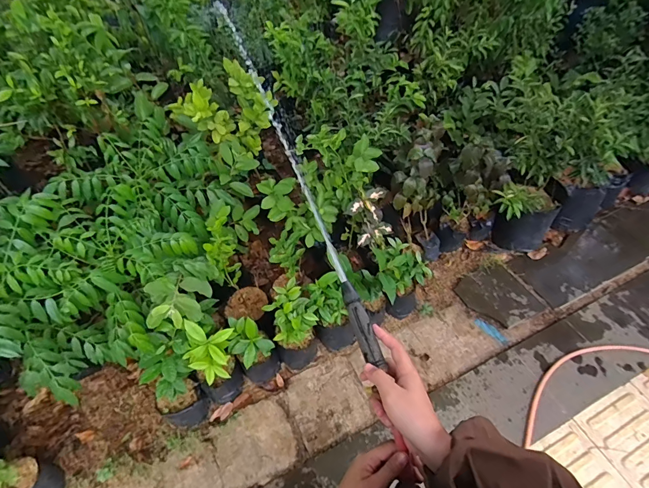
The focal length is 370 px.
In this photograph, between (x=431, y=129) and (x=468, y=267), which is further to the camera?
(x=468, y=267)

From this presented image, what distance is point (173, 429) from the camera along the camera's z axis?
1416 mm

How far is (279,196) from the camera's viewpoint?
149.4cm

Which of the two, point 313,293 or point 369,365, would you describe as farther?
point 313,293

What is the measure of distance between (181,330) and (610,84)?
194.8cm

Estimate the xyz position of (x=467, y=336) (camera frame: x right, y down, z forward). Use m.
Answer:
(0.659, 0.425, 1.685)

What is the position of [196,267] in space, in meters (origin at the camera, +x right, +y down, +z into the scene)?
(-0.445, 0.082, 1.272)

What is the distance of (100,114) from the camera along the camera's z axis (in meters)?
1.681

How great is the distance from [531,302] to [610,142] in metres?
0.817

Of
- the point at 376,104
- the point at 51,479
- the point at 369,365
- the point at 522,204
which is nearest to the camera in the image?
the point at 369,365

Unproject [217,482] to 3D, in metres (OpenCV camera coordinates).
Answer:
(-0.380, 0.847, 1.306)

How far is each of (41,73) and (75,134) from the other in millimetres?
310

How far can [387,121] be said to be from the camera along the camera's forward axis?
5.619ft

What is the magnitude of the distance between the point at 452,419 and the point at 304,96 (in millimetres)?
1559

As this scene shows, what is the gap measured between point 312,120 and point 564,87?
1629 mm

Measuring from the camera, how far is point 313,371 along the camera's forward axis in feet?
5.103

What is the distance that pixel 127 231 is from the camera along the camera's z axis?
1.272 meters

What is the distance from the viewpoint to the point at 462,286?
184.9cm

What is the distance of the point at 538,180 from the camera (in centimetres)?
182.5

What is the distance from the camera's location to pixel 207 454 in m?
1.357

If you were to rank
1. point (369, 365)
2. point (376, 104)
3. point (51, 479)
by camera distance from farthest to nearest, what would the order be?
point (376, 104) → point (51, 479) → point (369, 365)

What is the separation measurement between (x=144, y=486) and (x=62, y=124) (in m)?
1.520

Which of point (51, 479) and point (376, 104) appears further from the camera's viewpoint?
point (376, 104)
